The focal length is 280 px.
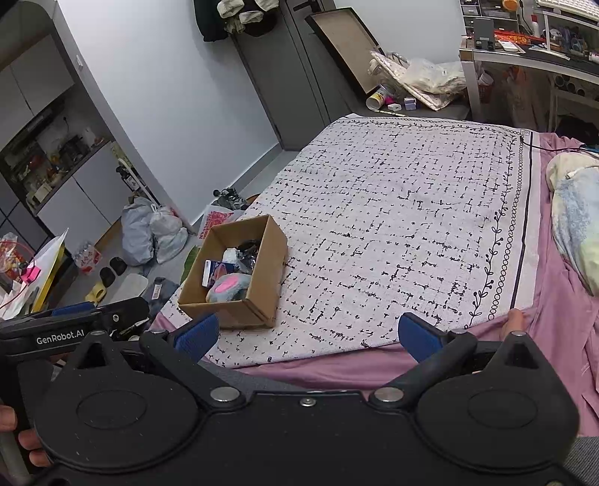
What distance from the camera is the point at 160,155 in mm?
1306

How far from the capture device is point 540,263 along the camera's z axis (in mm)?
337

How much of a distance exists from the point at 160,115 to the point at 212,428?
62.98 inches

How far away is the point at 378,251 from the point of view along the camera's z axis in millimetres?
482

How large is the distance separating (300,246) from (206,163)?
124.0 centimetres

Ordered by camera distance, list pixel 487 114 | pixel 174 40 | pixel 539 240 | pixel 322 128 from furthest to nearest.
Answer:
pixel 322 128 > pixel 174 40 > pixel 487 114 > pixel 539 240

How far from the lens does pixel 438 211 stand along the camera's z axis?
18.78 inches

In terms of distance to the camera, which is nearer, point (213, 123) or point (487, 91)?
point (487, 91)

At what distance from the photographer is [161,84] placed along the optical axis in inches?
46.10

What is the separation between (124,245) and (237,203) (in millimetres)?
780

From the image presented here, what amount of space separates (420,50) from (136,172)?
169.6 centimetres

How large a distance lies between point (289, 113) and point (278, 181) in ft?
3.823

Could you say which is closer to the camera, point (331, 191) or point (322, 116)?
point (331, 191)

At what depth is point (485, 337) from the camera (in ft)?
1.022

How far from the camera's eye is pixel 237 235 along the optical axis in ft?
1.895

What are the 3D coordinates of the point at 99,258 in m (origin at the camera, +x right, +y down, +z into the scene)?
(-1.790, 0.109, 1.922)

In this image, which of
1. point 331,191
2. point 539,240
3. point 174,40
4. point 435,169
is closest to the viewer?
point 539,240

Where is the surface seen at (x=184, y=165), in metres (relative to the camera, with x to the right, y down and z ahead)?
(-0.700, -0.459, 1.441)

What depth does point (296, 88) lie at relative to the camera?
4.956ft

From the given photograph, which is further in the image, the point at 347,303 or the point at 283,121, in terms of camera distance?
the point at 283,121

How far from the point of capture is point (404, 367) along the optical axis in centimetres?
33.2

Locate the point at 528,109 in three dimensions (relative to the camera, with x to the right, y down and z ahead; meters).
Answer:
(0.833, -0.516, 0.710)

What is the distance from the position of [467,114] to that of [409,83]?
0.240 metres
